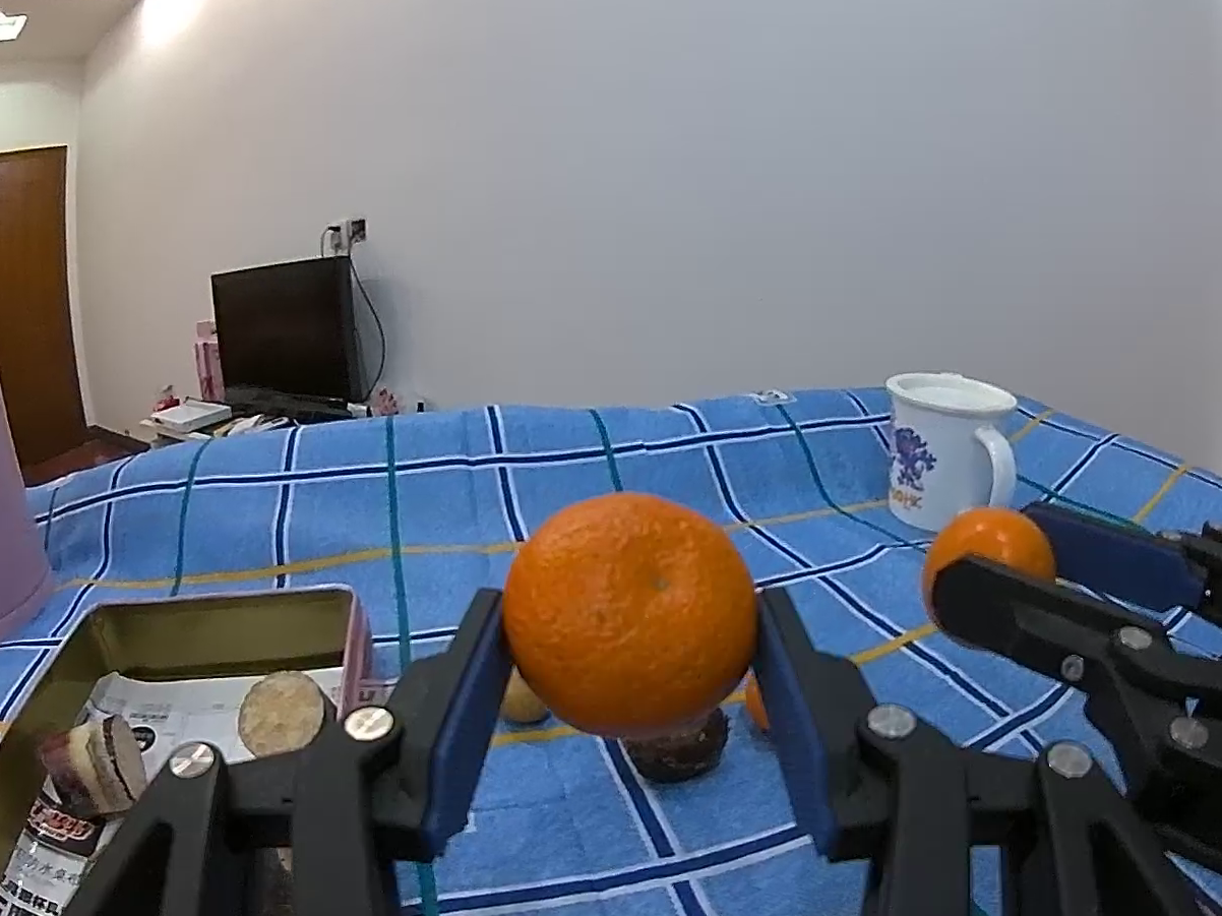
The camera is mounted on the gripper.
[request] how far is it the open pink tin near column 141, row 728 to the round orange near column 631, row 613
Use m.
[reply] 0.259m
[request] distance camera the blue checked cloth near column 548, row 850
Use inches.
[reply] 6.8in
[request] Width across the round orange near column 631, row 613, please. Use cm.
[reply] 4.5cm
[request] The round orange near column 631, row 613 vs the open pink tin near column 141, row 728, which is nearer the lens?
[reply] the round orange
